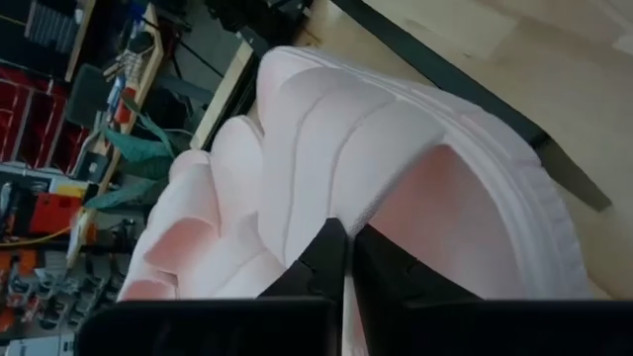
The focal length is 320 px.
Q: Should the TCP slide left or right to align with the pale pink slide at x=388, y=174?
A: right
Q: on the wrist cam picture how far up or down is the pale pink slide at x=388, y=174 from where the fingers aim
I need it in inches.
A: 1.0 up
